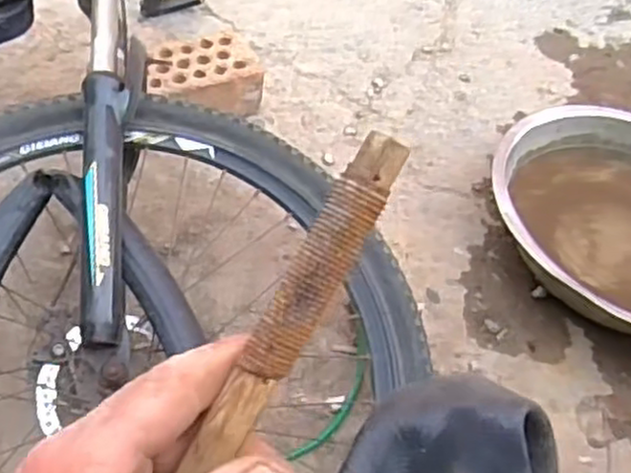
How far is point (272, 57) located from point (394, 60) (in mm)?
208

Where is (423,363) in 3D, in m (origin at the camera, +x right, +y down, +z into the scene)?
(0.111, 0.131, 0.760)

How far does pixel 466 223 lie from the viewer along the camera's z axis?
1.02 m

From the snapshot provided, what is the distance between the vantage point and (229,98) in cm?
104.7

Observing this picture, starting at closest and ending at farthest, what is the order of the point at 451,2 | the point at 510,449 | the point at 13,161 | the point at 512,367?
the point at 510,449 < the point at 13,161 < the point at 512,367 < the point at 451,2

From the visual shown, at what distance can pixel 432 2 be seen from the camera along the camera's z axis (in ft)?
4.46

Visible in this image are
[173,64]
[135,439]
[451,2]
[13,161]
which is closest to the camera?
[135,439]

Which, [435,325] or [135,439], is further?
[435,325]

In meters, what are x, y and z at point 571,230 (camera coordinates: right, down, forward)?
(0.343, -0.009, 0.985)

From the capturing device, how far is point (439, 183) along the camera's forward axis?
1.08m

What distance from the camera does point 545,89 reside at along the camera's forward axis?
4.039 feet

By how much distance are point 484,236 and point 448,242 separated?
53 millimetres

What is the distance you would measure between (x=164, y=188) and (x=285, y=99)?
26.6 cm

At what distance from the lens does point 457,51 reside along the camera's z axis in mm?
1266

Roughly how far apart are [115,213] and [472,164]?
0.59 meters

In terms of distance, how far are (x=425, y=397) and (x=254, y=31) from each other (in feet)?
3.57

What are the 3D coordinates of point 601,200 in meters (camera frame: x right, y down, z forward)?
(0.399, -0.052, 1.022)

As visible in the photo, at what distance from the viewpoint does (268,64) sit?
1193 mm

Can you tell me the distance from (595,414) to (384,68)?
2.094 ft

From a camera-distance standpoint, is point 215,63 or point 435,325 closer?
point 435,325

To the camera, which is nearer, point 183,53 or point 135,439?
point 135,439

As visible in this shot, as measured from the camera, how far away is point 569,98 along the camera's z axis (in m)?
1.22

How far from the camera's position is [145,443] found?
0.709 feet
